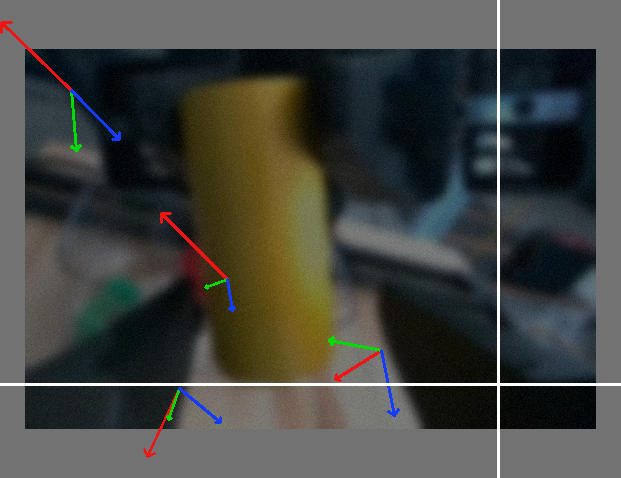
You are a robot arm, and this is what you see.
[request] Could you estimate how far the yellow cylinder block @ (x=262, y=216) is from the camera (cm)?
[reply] 7.8 centimetres from the camera.
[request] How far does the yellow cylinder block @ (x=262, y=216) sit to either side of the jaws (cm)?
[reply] Something like 0.9 centimetres left.
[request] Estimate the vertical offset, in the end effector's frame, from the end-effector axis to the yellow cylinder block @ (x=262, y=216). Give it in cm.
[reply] Just 3.0 centimetres up.
